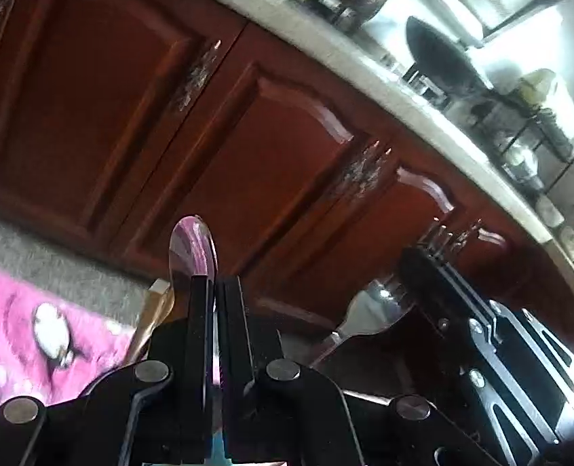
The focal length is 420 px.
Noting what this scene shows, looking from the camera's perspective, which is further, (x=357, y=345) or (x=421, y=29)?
(x=357, y=345)

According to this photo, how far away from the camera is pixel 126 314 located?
40.02 inches

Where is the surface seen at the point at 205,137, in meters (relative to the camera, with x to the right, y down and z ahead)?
(-0.162, -0.191, 0.811)

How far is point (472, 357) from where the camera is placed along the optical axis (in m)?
0.134

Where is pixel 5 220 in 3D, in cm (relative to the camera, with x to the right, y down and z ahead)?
(-72.5, -2.0, 91.3)

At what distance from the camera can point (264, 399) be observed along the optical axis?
0.083 meters

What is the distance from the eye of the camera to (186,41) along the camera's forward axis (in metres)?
0.670

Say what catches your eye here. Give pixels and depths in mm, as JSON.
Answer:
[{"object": "fork", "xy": [380, 301], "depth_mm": 187}, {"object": "spoon", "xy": [191, 245], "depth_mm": 130}]

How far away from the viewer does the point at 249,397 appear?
0.083 metres

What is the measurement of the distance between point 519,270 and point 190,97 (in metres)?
1.210

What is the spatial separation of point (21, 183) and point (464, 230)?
1158mm

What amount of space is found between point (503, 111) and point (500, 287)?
2.215 feet

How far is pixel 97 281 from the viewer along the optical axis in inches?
39.86

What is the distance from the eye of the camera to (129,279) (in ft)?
3.571

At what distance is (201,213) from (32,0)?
58.8 centimetres

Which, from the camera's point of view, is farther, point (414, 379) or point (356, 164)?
point (414, 379)

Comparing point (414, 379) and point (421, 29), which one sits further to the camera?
point (414, 379)

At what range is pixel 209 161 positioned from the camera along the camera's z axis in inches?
33.46
